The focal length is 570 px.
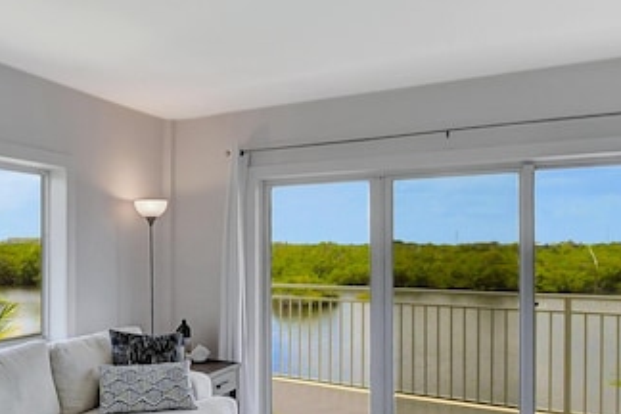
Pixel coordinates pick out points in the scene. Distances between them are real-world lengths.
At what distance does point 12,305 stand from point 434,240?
2.86 metres

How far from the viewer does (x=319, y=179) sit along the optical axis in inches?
174

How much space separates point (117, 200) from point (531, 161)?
2802mm

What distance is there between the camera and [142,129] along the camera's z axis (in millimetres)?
4509

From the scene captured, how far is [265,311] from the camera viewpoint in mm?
4518

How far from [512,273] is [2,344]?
3282mm

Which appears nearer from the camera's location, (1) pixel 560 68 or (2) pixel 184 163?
(1) pixel 560 68

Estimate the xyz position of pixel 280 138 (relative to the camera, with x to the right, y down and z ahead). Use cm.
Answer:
(-25, -51, 445)

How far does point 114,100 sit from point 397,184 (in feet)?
7.02

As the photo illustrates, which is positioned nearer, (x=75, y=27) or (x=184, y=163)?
(x=75, y=27)

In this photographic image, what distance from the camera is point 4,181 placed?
11.1 feet

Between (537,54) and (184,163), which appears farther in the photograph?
(184,163)

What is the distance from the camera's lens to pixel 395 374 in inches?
164

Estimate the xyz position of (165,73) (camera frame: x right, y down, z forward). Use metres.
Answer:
(-0.92, -0.84, 3.58)

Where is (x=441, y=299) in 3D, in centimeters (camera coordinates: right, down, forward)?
(86, 65, 414)

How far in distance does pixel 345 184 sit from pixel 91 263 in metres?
1.95

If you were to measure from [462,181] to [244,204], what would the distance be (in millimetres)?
1539

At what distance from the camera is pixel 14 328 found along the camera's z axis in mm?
3392

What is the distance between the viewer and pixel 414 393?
4170 millimetres

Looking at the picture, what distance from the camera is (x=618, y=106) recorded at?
12.3 feet

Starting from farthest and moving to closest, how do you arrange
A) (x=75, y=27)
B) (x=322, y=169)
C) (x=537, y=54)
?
1. (x=322, y=169)
2. (x=537, y=54)
3. (x=75, y=27)

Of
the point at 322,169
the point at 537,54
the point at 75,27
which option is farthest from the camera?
the point at 322,169

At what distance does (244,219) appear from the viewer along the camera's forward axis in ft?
14.5
